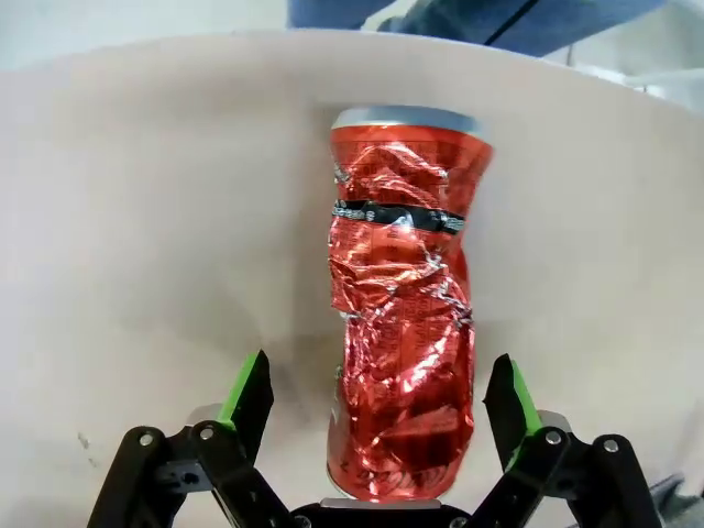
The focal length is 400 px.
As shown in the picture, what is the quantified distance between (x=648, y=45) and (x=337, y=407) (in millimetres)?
1483

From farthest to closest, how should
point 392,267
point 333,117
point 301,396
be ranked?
point 301,396 → point 333,117 → point 392,267

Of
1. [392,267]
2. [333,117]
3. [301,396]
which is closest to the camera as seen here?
[392,267]

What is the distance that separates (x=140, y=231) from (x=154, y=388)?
0.067m

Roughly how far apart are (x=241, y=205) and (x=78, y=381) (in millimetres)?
111

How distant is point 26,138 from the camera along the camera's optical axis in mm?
118

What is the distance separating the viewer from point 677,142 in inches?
6.35

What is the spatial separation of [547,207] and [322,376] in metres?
0.120

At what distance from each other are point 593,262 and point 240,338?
164mm

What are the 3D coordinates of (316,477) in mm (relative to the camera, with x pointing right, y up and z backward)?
(-17, -100, -173)

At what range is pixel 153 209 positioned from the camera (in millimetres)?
135

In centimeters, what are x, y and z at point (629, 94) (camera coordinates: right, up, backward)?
(13.9, 8.8, -15.1)

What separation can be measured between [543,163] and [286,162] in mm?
107

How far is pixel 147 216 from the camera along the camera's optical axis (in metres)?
0.135

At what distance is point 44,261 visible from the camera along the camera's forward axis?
13.1 cm

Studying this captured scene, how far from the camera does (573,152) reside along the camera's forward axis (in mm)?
153

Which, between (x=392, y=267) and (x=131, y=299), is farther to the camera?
(x=131, y=299)

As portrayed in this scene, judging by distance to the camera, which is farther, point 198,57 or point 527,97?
point 527,97

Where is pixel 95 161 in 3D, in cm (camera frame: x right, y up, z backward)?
(-9.8, 4.2, -12.7)

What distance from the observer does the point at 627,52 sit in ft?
2.957

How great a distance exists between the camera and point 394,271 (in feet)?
0.362

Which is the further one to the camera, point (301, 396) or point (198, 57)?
point (301, 396)

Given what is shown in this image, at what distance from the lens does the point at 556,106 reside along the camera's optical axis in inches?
5.81
